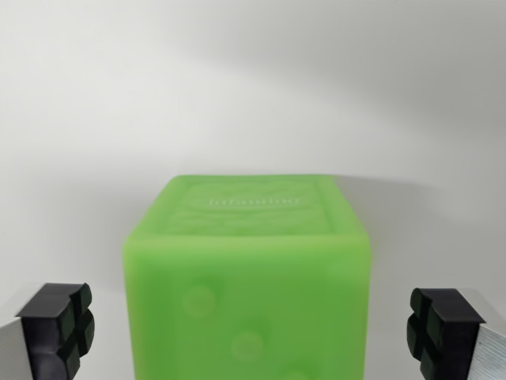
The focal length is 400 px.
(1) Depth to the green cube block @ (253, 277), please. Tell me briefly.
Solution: Close to 9 centimetres.
